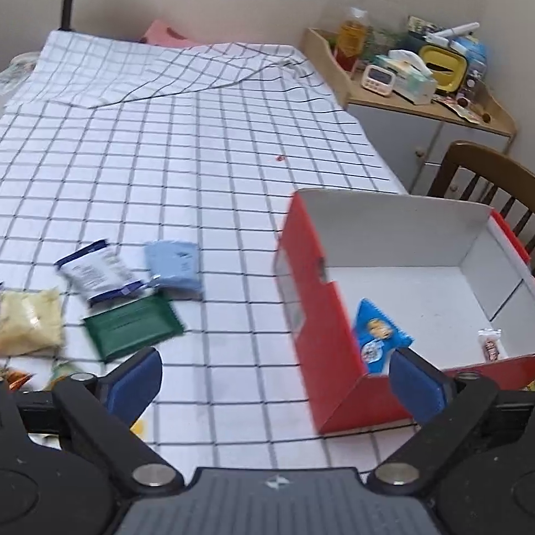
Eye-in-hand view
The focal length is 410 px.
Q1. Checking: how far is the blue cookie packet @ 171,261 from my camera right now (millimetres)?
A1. I'd estimate 427mm.

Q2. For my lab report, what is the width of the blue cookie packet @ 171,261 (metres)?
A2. 0.052m, roughly.

